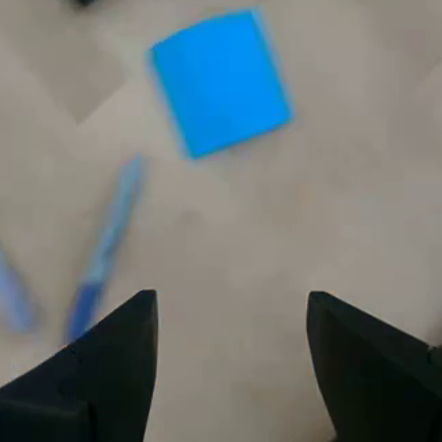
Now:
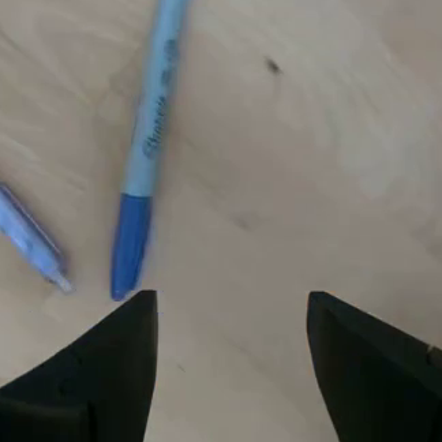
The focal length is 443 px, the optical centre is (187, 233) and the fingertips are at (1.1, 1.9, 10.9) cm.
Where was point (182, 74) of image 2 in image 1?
[134, 215]
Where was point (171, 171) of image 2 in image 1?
[120, 268]
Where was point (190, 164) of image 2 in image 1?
[135, 265]
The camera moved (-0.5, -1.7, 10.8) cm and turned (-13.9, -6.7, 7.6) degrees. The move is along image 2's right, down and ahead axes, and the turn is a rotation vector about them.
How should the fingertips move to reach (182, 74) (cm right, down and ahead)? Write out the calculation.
In image 1: (134, 215)
Lens distortion: small
With the camera's turn undone = (134, 215) rotated by (13.9, 6.7, -7.6) degrees = (176, 109)
Disparity in y = 109 − 74 = 35 px
Pixels from centre = 109 − 233 = -124 px
Depth = (focal length × move down − pixels from centre × move ahead) ÷ disparity = (443 × (-1.7) − (-124) × 10.8) ÷ 35 = (-753.1 − (-1339.2)) ÷ 35 = 586.1 ÷ 35 = 16.7 cm
Right of the camera = (x − centre x) × depth ÷ focal length = (182 − 187) × 16.7 ÷ 443 = -0.2 cm
Down from the camera = (y − centre y) × depth ÷ focal length = (74 − 233) × 16.7 ÷ 443 = -6.0 cm
Offset = (right, down, depth) − fingertips = (-0.2, -6.0, 16.7) − (1.1, 1.9, 10.9) = (-1.3, -7.9, 5.8) cm
Between the fingers? no
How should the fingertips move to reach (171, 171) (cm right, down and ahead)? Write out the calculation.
In image 1: (120, 268)
Lens distortion: small
With the camera's turn undone = (120, 268) rotated by (13.9, 6.7, -7.6) degrees = (170, 165)
Disparity in y = 165 − 171 = -6 px, too small to triangulate
Estimated depth ≈ 19.1 cm
Right of the camera = (x − centre x) × depth ÷ focal length = (171 − 187) × 19.1 ÷ 443 = -0.7 cm
Down from the camera = (y − centre y) × depth ÷ focal length = (171 − 233) × 19.1 ÷ 443 = -2.7 cm
Offset = (right, down, depth) − fingertips = (-0.7, -2.7, 19.1) − (1.1, 1.9, 10.9) = (-1.8, -4.6, 8.2) cm
Between the fingers? no
